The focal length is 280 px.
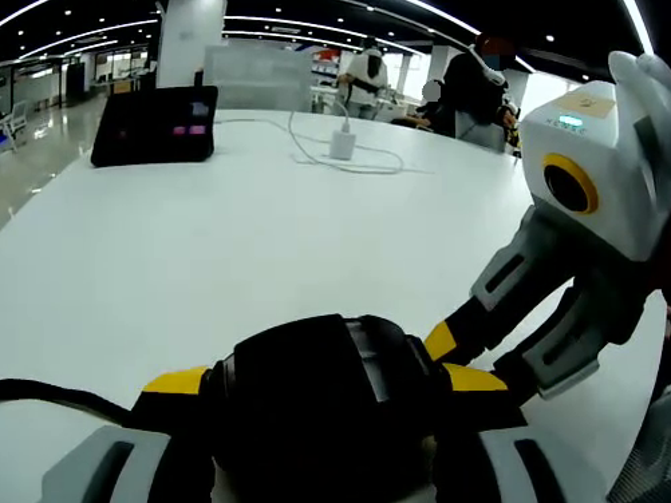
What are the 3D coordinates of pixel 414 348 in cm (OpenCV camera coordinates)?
(2.8, 3.5, 9.4)

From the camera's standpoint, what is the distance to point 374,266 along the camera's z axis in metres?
0.261

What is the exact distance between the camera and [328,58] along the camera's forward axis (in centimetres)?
492.5

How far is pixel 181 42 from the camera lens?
3009mm

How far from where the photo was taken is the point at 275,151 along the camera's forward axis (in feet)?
1.663

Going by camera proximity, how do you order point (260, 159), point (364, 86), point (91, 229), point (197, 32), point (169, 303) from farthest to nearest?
point (197, 32) > point (364, 86) > point (260, 159) > point (91, 229) > point (169, 303)

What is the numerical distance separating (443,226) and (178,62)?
481.1cm

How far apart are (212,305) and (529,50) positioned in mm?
6136

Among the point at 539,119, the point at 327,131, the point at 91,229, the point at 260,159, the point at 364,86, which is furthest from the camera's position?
the point at 364,86

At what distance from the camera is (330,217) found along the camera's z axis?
32.4 cm

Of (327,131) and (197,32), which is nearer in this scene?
(327,131)

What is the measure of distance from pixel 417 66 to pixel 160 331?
6719mm

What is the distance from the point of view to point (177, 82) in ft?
11.086

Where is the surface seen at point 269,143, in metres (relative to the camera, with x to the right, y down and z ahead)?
(-0.137, -0.224, 0.552)

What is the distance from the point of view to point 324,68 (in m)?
4.920

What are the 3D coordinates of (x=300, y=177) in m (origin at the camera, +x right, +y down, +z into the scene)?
(-0.053, -0.112, 0.417)

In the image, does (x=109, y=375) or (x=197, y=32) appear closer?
(x=109, y=375)

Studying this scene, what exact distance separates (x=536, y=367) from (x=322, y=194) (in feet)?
1.059

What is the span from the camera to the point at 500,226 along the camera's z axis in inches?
15.88

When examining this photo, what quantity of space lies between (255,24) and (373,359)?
22.908ft

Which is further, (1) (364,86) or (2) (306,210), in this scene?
(1) (364,86)

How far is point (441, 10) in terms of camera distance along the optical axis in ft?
10.173

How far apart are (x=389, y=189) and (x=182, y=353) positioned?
37.8 cm
